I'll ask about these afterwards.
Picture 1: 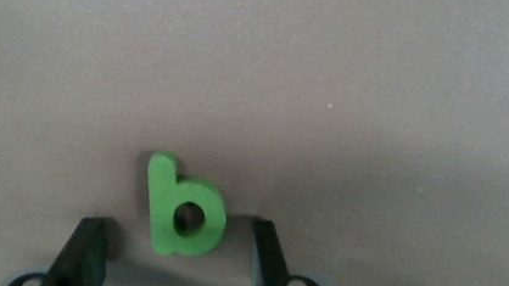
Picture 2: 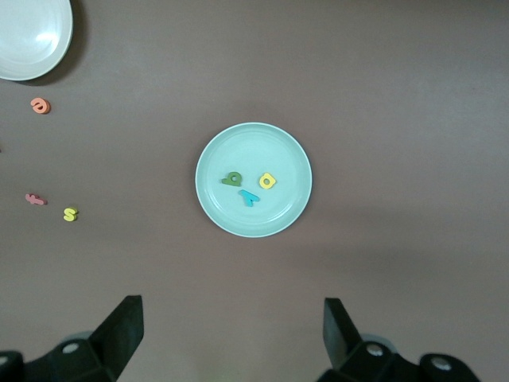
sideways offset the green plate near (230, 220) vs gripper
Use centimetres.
I'd say 3.3 centimetres to the left.
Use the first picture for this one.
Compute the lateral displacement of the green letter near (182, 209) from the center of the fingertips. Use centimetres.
I'd say 0.1 centimetres to the right.
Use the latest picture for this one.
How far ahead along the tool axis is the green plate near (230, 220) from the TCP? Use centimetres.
39.1 centimetres more.
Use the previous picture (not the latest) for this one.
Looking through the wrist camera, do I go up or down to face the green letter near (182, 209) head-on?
Up, in the image.
